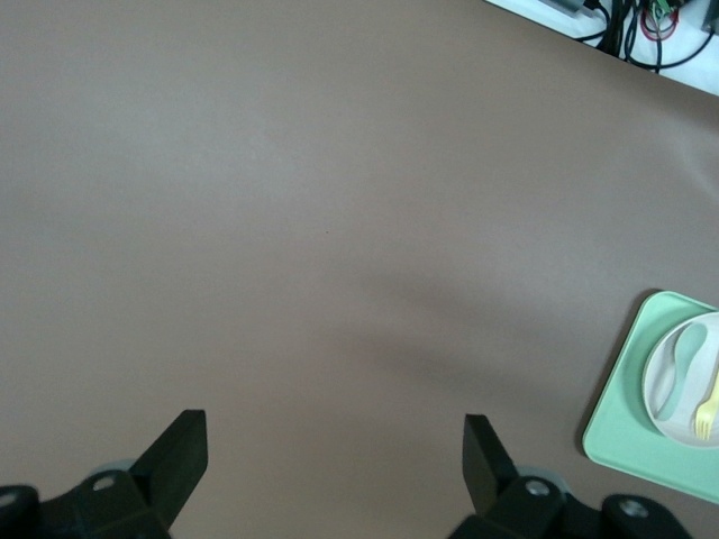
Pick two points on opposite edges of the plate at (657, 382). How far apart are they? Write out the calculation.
Physical size ~ 17.1 cm
Edges: (680, 323), (680, 442)
Size in the image = 442 - 323 = 119 px
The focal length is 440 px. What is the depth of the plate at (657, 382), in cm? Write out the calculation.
Distance from the camera = focal length * physical size / size in the image = 440 * 17.1 / 119 = 63.2 cm
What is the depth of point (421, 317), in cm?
59.4
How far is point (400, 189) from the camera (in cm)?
57.3
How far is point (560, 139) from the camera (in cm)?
57.8
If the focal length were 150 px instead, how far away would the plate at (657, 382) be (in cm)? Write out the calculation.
Distance from the camera = focal length * physical size / size in the image = 150 * 17.1 / 119 = 21.6 cm
